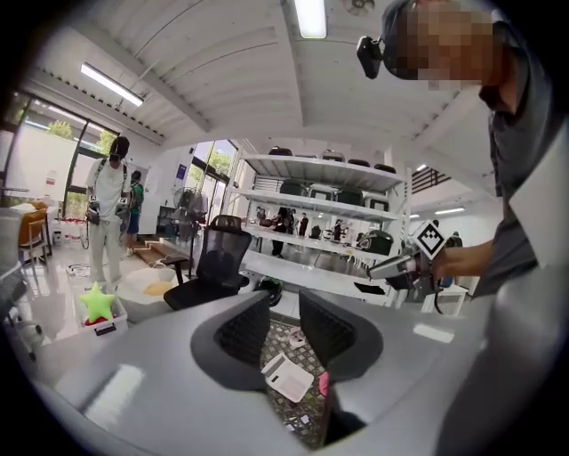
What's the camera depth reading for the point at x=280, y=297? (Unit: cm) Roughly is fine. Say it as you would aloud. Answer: One hundred sixty centimetres
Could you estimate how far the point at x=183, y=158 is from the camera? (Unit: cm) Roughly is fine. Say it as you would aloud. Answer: Three hundred thirty-seven centimetres
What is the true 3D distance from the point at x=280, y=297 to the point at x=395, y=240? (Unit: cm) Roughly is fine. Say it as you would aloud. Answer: One hundred sixty centimetres
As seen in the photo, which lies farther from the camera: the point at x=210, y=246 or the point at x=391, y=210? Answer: The point at x=391, y=210
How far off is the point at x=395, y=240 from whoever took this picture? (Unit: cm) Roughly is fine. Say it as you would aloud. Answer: One hundred thirty-seven centimetres
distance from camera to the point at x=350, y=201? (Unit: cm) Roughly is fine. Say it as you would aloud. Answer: One hundred thirty-five centimetres
